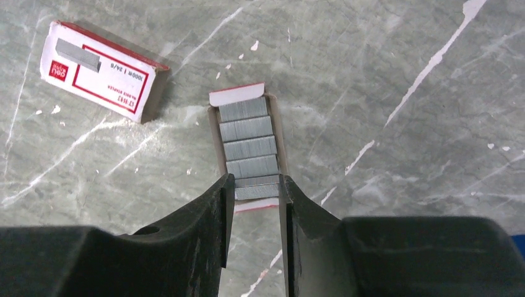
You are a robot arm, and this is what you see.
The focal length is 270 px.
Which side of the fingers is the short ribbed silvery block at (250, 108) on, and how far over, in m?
left: 0.006
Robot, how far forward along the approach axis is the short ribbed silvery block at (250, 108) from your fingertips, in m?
0.050
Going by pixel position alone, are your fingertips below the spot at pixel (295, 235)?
no
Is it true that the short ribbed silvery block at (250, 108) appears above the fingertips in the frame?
yes
